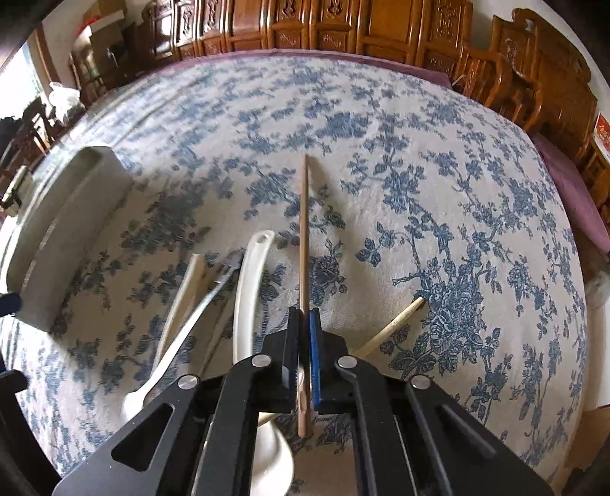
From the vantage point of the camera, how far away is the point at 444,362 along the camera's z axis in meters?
0.12

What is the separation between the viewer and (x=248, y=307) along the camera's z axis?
11.4 cm

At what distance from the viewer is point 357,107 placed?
24.5cm

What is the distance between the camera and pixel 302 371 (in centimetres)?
10.2

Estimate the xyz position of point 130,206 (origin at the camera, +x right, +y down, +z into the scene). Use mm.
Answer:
(-173, -51, 184)

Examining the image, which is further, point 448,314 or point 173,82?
point 173,82

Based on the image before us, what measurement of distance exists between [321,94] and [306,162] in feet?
0.53

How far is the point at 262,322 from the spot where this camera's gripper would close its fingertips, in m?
0.03

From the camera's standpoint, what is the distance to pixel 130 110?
0.33 m

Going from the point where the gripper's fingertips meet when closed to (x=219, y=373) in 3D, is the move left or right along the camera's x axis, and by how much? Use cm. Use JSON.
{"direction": "left", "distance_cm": 5.0}

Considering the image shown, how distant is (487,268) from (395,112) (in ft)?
0.72

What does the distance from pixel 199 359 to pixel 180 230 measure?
9.9 centimetres

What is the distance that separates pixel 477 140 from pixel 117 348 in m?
0.45

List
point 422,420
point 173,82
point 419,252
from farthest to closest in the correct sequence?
point 173,82, point 419,252, point 422,420

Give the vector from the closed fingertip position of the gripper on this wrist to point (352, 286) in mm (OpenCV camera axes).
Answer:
(29, -19, 12)

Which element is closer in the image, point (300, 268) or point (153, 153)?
point (300, 268)

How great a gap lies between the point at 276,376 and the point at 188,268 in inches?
4.38

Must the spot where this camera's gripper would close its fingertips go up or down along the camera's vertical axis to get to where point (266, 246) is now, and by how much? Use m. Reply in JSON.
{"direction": "up", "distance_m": 0.043}

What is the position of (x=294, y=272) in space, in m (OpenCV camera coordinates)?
(-0.005, 0.009, 0.147)

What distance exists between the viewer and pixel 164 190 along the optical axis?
0.19 m

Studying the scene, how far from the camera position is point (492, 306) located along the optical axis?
0.421 ft

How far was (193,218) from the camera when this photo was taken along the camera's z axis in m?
0.17

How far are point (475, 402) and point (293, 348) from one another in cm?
13.0

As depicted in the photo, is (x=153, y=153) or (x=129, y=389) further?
(x=153, y=153)

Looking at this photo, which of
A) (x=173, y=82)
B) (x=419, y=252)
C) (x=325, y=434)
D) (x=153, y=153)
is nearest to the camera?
(x=325, y=434)

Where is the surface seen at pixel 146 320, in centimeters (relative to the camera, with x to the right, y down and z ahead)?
(-11.0, 4.4, 13.3)

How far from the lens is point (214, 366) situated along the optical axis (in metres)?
0.12
